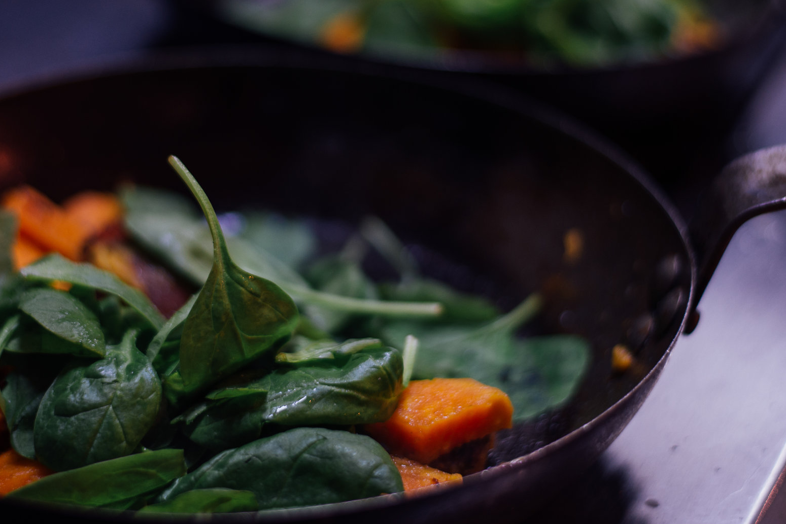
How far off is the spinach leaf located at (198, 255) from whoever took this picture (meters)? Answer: ~0.337 meters
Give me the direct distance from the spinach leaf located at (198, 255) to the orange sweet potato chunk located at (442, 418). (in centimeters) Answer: ~10.1 centimeters
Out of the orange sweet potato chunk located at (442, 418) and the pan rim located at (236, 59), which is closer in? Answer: the orange sweet potato chunk
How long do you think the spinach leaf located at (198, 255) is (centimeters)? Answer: ~9.6 centimeters
